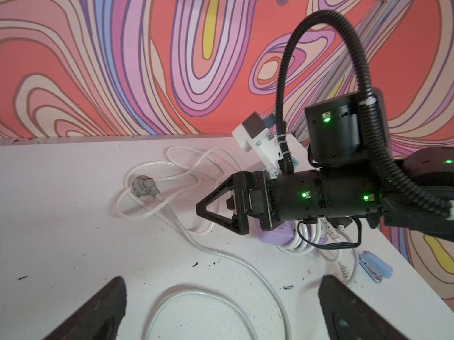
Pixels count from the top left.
hand lateral shift for the lavender power strip at [276, 237] (inches; use signs: + is right) = +3.7
TCP approach offset of the lavender power strip at [276, 237] (inches) = 8.0
